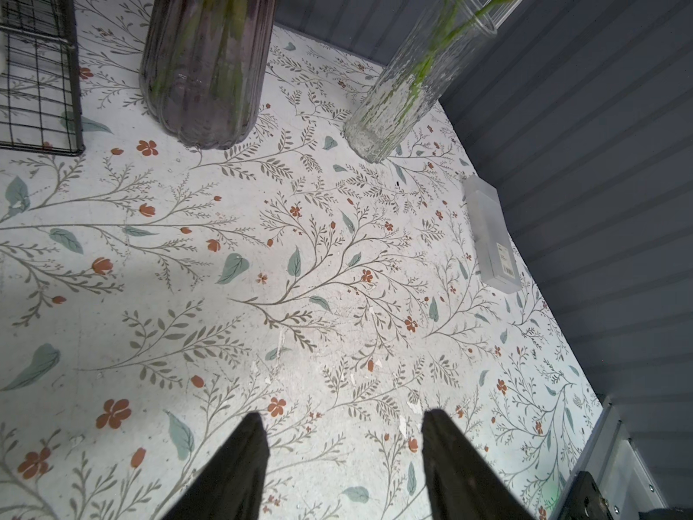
Operator: Can you tell how far the dark purple vase at (208, 42) is from the camera?
Robot: 21.9 centimeters
Operator: In this wrist-cam shot, is the dark purple vase at (208, 42) on the left or the right side of the fingers?
Robot: Left
Operator: Using the camera on the wrist, should the hand be nudged up or down to point right at the dark purple vase at (208, 42)?
Robot: Up
